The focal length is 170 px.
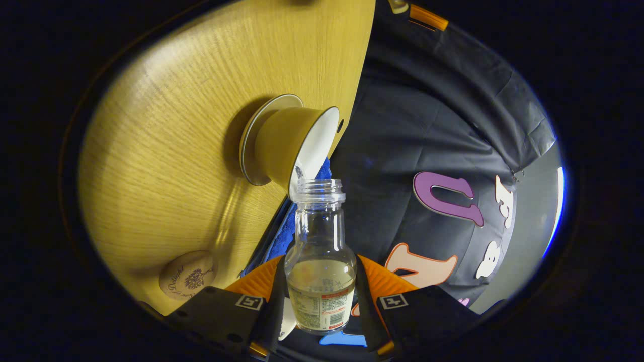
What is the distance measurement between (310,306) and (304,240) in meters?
0.07

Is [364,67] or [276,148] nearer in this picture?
[276,148]

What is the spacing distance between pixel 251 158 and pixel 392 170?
0.56m

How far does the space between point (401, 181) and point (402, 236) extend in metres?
0.23

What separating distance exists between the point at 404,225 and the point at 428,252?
0.17m

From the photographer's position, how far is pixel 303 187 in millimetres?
116

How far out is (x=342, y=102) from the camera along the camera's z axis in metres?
0.44

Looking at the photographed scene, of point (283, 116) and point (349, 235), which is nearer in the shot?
point (283, 116)

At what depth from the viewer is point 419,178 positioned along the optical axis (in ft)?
1.80

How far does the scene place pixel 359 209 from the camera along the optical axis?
1.863 ft

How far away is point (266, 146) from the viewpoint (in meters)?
0.10

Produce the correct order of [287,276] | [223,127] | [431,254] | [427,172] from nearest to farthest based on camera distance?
[223,127] → [287,276] → [431,254] → [427,172]

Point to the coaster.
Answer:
[187,275]

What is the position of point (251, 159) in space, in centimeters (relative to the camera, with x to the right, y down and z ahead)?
(-5.2, -2.2, 10.8)

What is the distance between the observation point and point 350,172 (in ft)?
2.02

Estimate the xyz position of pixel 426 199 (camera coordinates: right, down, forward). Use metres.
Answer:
(0.392, 0.059, 0.514)

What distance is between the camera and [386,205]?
0.56 metres

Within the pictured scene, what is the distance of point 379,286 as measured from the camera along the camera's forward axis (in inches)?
3.30
